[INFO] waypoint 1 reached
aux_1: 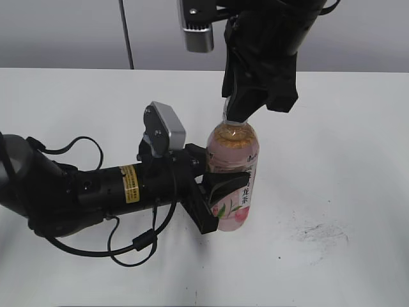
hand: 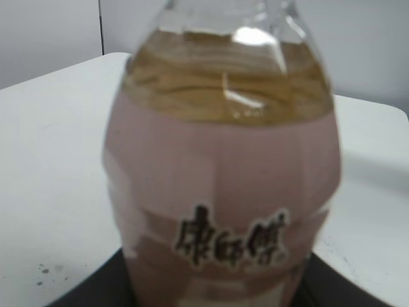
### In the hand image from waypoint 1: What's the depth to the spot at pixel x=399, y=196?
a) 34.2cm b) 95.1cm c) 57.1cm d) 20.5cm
a) 34.2cm

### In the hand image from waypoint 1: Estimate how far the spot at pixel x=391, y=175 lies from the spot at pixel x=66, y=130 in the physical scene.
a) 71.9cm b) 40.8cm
b) 40.8cm

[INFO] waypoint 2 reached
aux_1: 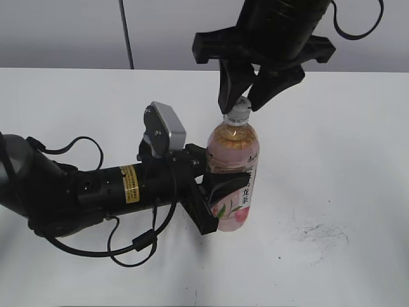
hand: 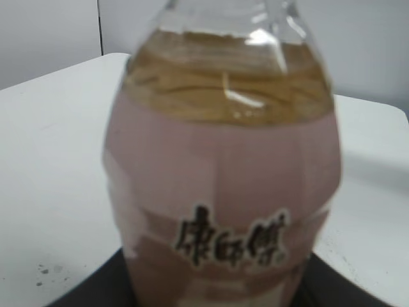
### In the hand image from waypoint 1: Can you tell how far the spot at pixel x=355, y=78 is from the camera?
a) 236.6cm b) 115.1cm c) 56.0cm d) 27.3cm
c) 56.0cm

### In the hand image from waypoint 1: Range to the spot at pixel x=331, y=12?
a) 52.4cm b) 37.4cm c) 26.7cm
a) 52.4cm

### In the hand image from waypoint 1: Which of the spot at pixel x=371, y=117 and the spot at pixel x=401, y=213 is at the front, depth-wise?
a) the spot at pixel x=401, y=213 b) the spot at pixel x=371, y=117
a) the spot at pixel x=401, y=213

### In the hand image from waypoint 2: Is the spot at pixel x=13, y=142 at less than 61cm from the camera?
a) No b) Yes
b) Yes

